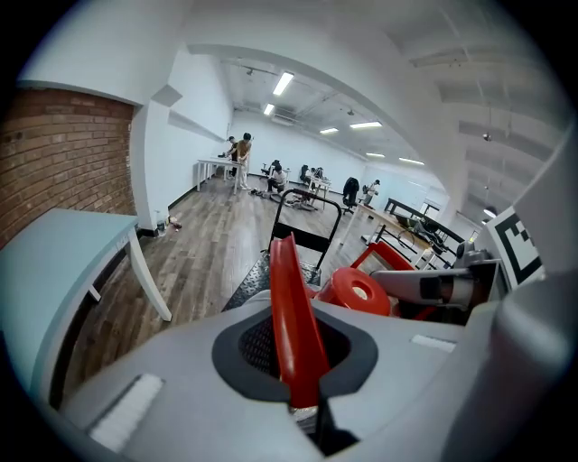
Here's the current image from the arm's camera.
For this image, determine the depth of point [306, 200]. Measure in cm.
Point [306, 200] sits about 359.5 cm away.
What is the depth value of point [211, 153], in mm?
The camera is 3525 mm from point [211, 153].
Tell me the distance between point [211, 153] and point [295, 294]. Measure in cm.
Looks like 481.2 cm.
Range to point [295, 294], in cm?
Depth: 7.4 cm.
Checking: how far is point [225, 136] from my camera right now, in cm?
Around 446.2 cm.
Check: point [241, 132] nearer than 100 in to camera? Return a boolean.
false
